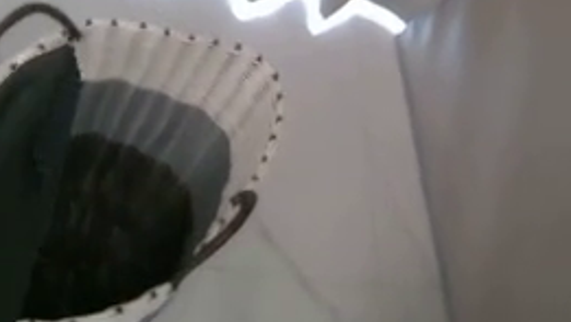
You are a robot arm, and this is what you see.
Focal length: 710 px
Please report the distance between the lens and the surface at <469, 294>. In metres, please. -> Approximately 1.434 metres
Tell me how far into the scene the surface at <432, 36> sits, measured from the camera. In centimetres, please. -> Approximately 162.9 centimetres
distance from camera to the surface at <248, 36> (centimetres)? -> Approximately 152.4 centimetres
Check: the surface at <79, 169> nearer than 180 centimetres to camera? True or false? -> True
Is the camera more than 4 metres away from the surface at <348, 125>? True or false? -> False
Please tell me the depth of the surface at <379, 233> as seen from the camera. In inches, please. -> Approximately 58.4 inches
